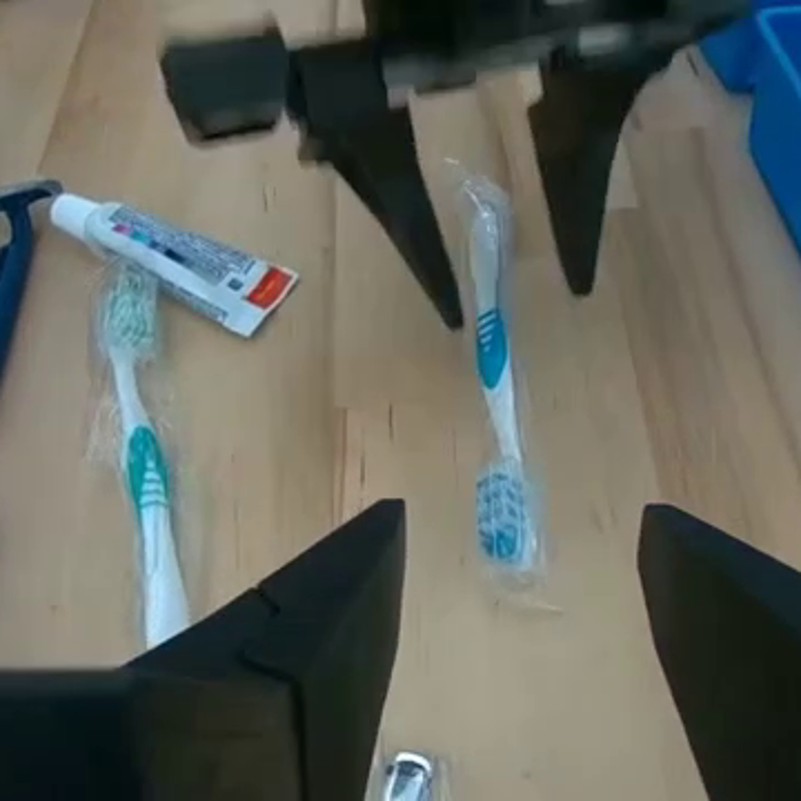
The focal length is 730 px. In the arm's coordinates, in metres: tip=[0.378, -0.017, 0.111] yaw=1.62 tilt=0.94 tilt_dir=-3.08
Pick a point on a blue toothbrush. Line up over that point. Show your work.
Blue toothbrush: pixel (497, 379)
Going straight down, the gripper lands at: (512, 698)
Gap right in the image ≈ -0.003 m
Gap up in the image ≈ 0.106 m
Image right, in the arm's axes = (cos(yaw), sin(yaw)) = (cos(1.62), sin(1.62)) = (-0.049, 0.999)
Image up, in the arm's axes = (-sin(yaw), cos(yaw)) = (-0.999, -0.049)
Move = gap right × image right + gap up × image up = -0.003 × (-0.049, 0.999) + 0.106 × (-0.999, -0.049) = (-0.106, -0.008) m
Goal = tip + move = (0.378, -0.017) + (-0.106, -0.008) = (0.272, -0.025) m
Distance to move = √((-0.106)² + (-0.008)²) = 0.106 m
Lined up to begin with (within 0.02 m)? 0.106 ≥ 0.02, so no
